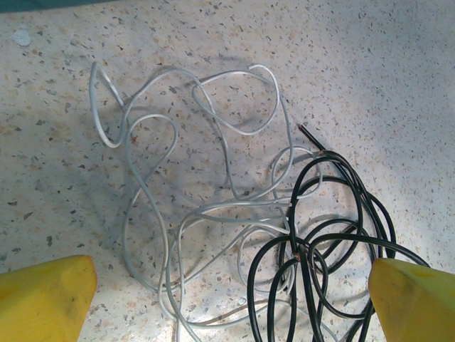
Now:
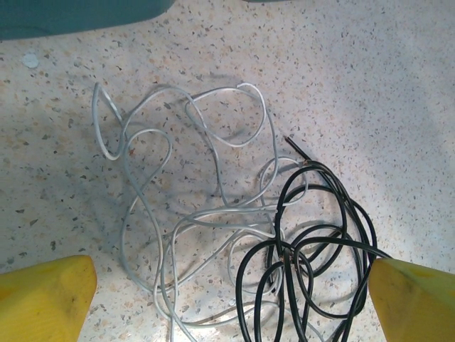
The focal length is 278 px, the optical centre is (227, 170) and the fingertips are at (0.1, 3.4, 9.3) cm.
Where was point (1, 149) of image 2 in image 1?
out of view
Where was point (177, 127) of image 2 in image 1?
[183, 113]
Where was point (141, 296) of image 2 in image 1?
[145, 295]
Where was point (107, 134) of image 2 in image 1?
[108, 120]
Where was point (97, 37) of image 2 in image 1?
[95, 13]
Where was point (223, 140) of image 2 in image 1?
[233, 127]
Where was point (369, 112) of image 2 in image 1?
[386, 100]
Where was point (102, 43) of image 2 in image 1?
[101, 19]
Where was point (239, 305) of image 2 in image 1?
[251, 305]
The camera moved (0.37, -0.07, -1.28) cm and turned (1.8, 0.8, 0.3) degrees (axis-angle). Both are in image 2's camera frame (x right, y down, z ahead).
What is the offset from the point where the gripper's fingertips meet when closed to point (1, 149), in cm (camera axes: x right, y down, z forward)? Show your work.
In image 1: out of view, so can't triangulate
Depth by eye: about 12.9 cm
Right of the camera: about -10.7 cm
Down from the camera: about -1.0 cm
From the fingertips = (right, down, depth) - fingertips = (-10.7, -1.0, 12.9) - (0.1, 3.4, 9.3) = (-10.8, -4.4, 3.6) cm
Between the fingers? no
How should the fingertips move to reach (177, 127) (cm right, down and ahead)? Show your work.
In image 1: (183, 113)
Lens distortion: small
With the camera's turn undone = (183, 113) rotated by (-1.8, -0.8, -0.3) degrees = (179, 122)
Disparity in y = 122 - 127 = -5 px, too small to triangulate
Depth by eye: about 17.1 cm
Right of the camera = (x - centre x) * depth / focal length = (177 - 227) * 17.1 / 278 = -3.1 cm
Down from the camera = (y - centre y) * depth / focal length = (127 - 170) * 17.1 / 278 = -2.6 cm
From the fingertips = (right, down, depth) - fingertips = (-3.1, -2.6, 17.1) - (0.1, 3.4, 9.3) = (-3.2, -6.0, 7.8) cm
Between the fingers? no
